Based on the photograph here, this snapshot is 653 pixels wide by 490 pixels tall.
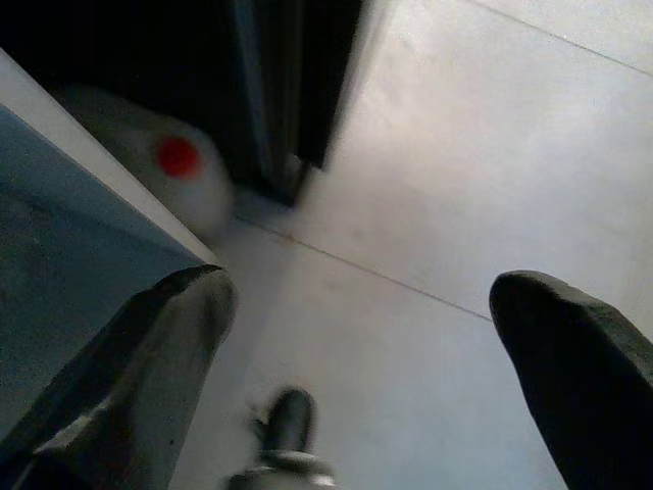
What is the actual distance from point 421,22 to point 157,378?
85.8cm

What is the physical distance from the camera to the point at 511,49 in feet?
2.596

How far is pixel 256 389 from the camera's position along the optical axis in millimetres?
636

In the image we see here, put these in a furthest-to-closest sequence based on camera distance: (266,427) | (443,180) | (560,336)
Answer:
(443,180), (266,427), (560,336)

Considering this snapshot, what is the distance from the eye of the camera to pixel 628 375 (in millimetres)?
61

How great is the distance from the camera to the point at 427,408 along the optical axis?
0.636 metres

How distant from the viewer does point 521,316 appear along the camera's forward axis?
0.091 metres

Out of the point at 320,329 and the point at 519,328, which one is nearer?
the point at 519,328

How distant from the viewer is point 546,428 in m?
0.078

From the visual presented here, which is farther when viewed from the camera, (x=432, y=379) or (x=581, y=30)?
(x=581, y=30)

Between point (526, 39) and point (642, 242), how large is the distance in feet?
1.433

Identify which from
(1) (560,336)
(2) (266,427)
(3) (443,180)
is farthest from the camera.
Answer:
(3) (443,180)

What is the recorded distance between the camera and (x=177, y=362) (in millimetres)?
74

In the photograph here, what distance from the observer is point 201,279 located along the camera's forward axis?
0.282 feet

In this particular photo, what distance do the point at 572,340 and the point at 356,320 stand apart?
1.969ft

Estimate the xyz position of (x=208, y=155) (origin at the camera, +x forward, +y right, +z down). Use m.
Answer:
(0.532, -0.154, -0.110)

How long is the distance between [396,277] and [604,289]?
0.357m

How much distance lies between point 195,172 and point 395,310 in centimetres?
37.5

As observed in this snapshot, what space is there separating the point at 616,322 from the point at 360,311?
60.6cm

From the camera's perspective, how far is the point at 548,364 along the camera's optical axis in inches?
3.12

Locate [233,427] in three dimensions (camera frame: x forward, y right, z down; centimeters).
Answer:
(62.8, -14.5, 28.4)

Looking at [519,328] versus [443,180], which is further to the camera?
[443,180]

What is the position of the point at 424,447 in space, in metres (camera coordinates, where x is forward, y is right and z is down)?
(0.623, 0.148, 0.313)
